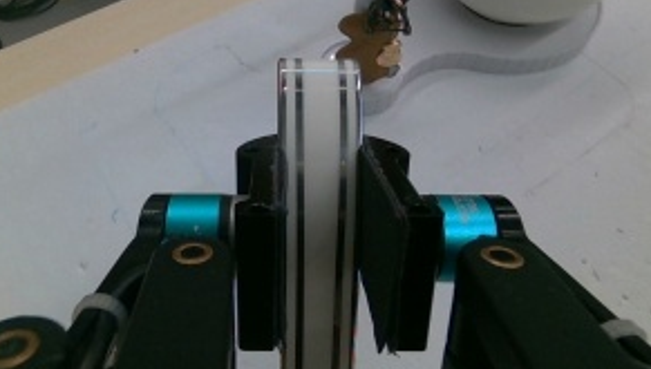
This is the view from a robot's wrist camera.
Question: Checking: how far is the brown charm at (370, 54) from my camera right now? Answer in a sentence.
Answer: Judging by eye, the brown charm at (370, 54) is 29.9 cm from the camera.

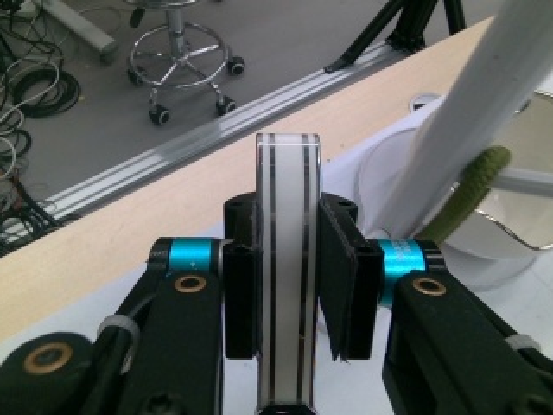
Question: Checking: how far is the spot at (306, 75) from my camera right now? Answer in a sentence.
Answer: Judging by eye, the spot at (306, 75) is 139.5 cm from the camera.

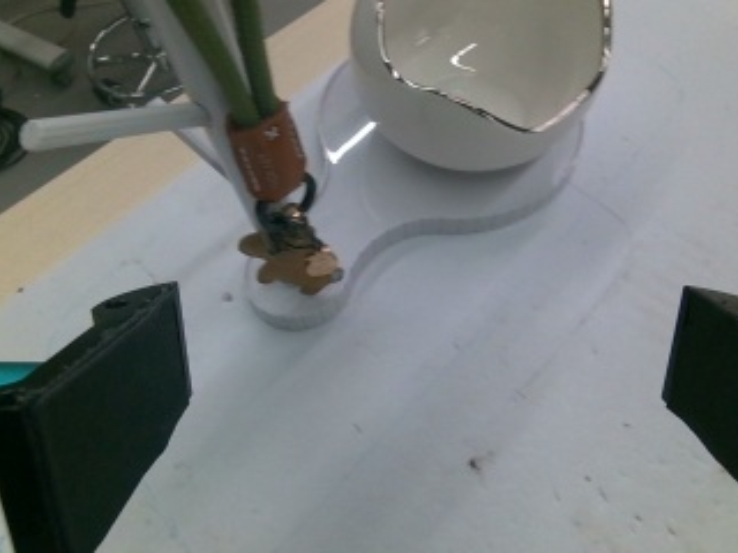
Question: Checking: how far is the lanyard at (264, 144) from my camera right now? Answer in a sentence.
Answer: Judging by eye, the lanyard at (264, 144) is 15.8 cm from the camera.

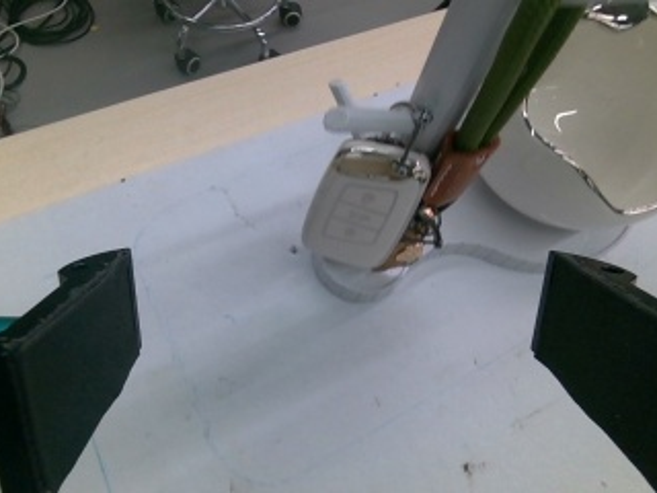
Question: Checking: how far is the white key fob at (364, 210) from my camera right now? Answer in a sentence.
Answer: Judging by eye, the white key fob at (364, 210) is 18.2 cm from the camera.

